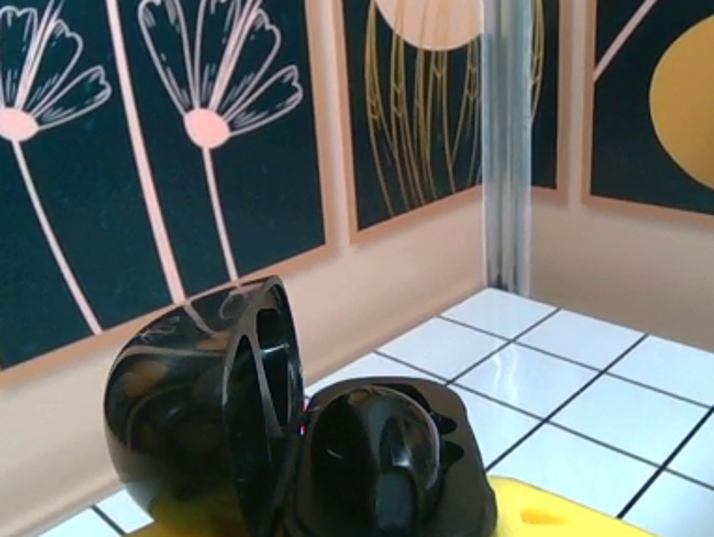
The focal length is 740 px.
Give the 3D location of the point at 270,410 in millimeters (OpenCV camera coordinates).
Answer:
(-9, 15, 79)

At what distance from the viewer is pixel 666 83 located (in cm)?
72.1

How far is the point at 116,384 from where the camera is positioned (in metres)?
0.07

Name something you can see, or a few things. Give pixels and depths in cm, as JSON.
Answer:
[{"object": "black charging case", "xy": [389, 513], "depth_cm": 6.4}]

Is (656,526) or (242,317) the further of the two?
(656,526)

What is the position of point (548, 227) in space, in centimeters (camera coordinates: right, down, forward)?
(22.8, -4.9, 87.3)

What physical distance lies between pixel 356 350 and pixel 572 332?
223mm

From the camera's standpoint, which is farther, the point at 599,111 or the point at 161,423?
the point at 599,111

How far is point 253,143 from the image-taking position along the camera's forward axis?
2.060 ft

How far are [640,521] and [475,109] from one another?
491 mm

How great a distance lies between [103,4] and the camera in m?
0.51

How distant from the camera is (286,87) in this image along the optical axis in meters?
0.64

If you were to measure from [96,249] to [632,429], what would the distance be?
1.442 feet

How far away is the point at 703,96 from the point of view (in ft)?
2.29

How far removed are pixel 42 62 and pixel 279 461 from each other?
48.8 centimetres

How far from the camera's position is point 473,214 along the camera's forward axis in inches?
34.44

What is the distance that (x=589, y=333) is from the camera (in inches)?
29.36

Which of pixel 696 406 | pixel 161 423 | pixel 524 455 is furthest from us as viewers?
pixel 696 406
